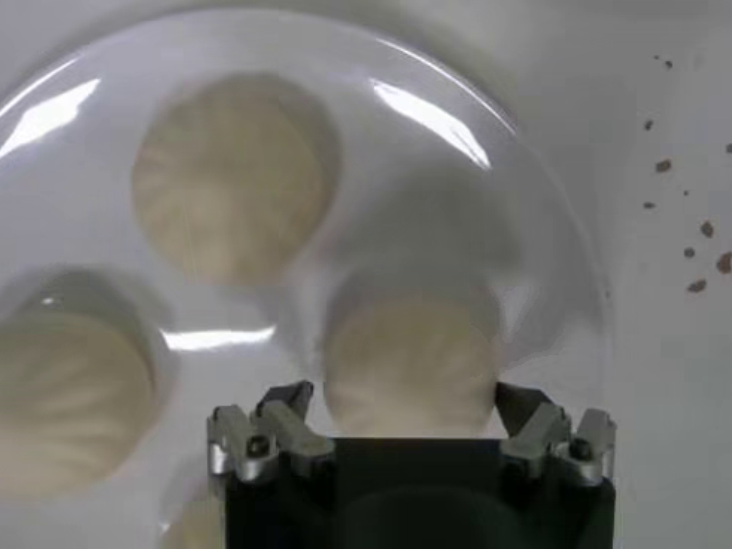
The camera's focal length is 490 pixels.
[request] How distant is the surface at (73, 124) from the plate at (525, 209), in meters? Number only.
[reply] 0.205
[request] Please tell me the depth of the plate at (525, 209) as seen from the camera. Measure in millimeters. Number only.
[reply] 227
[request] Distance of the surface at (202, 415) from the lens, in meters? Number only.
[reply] 0.242
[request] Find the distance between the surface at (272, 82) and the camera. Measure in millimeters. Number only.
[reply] 217
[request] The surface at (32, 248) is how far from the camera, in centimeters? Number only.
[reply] 22.4
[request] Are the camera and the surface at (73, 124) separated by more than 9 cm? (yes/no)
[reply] Yes.
